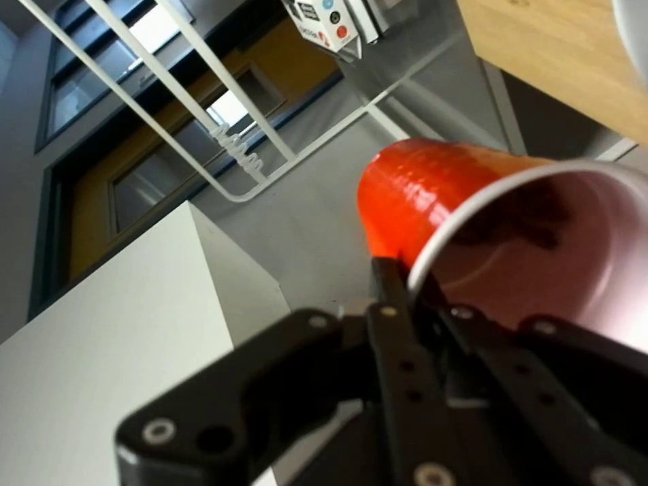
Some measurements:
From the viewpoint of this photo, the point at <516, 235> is 8.7 in away.
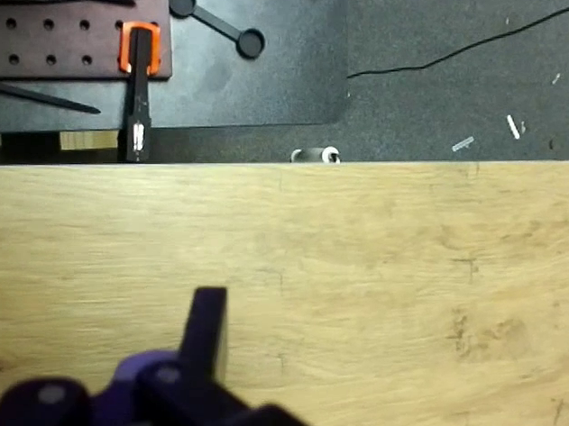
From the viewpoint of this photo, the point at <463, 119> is 59.0 in away.
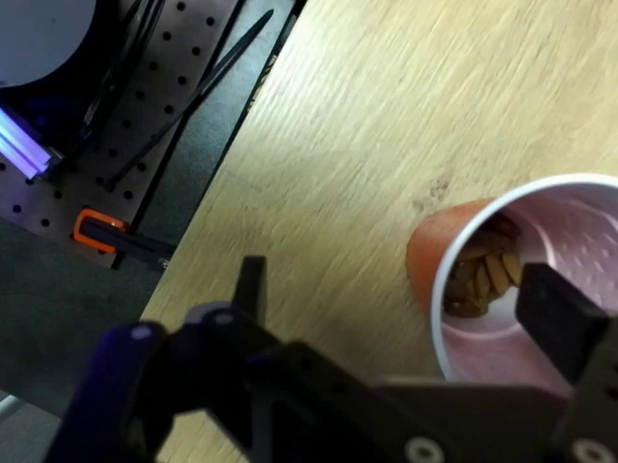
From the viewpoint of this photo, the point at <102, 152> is 16.8 in away.
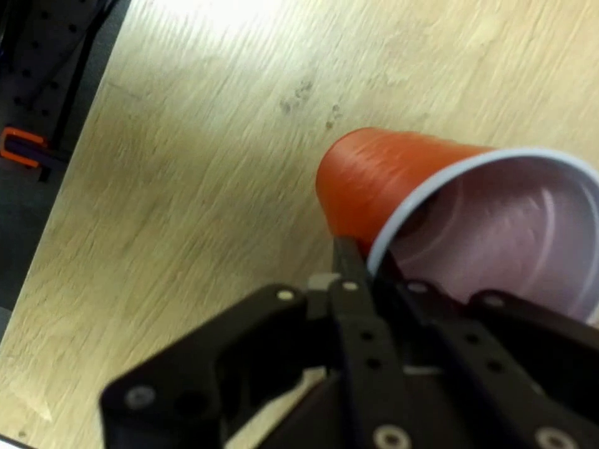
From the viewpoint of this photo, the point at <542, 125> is 12.4 in away.
